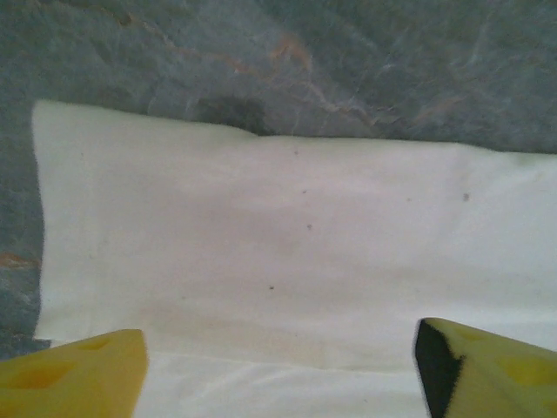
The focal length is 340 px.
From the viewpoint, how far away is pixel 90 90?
0.145 m

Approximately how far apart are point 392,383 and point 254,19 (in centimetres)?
20.7

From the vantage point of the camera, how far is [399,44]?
155mm

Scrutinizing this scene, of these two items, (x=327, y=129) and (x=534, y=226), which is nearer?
(x=327, y=129)

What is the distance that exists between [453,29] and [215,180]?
0.131 m

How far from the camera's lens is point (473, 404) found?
6.7 centimetres

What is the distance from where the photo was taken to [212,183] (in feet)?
0.526

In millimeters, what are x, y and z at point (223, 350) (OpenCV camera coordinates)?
(-27, 75, 182)

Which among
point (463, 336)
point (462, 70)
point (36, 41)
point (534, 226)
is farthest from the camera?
point (534, 226)

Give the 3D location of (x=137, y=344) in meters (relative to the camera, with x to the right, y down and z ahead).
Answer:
(-0.034, 0.034, 0.085)

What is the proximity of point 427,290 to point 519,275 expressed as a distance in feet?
0.180

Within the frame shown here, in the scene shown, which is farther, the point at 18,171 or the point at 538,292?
the point at 538,292

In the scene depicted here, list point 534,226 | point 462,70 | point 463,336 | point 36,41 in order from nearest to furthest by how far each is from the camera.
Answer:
point 463,336
point 36,41
point 462,70
point 534,226

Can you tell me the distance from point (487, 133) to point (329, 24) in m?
0.096

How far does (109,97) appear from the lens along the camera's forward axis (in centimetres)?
14.7

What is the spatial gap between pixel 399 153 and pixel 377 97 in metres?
0.029

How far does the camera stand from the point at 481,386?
0.211 feet

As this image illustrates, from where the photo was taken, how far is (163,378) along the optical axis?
18.2cm

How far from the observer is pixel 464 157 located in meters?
0.171

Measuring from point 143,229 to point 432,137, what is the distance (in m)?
0.147

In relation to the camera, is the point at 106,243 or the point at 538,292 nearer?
the point at 106,243

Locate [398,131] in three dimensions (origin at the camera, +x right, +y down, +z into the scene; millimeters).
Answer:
(60, -38, 165)

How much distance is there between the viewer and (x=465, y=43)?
0.158 meters
